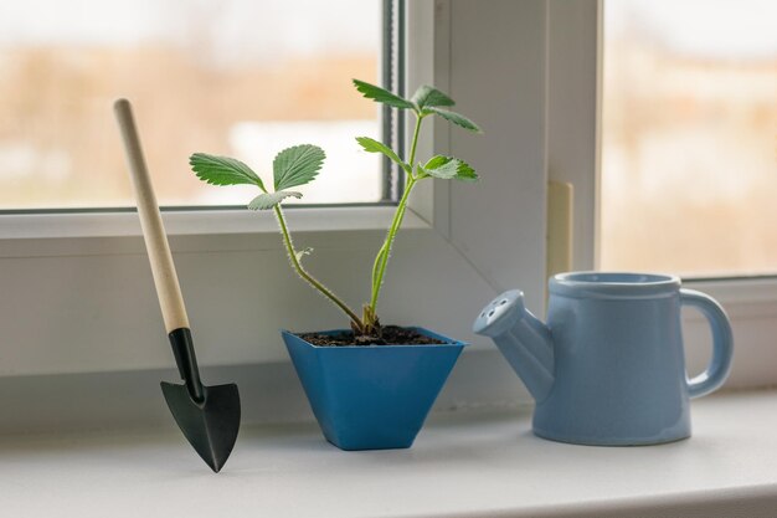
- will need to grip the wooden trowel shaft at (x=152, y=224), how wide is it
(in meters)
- about 0.01 meters
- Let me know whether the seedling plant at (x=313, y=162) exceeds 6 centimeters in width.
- yes
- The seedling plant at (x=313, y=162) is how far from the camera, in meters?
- about 0.99 meters
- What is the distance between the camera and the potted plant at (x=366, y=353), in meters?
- about 0.96 meters
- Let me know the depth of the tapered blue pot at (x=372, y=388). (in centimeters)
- about 97 centimeters
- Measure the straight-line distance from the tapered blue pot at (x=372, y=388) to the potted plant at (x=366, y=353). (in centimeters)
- about 2 centimeters
